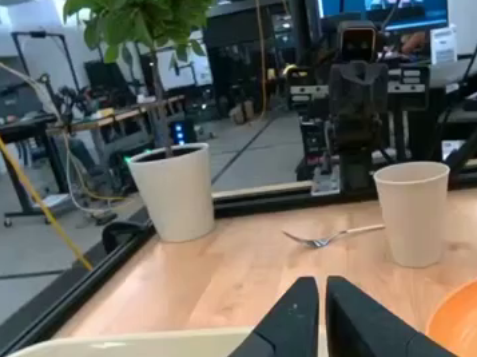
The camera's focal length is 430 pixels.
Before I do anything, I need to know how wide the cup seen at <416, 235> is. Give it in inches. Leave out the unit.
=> 3
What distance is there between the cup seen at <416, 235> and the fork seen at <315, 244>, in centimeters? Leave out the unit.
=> 16
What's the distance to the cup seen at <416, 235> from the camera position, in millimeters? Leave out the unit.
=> 502
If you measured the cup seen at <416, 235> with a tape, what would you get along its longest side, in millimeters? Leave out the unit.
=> 129
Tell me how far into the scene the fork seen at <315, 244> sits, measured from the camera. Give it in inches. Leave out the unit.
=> 25
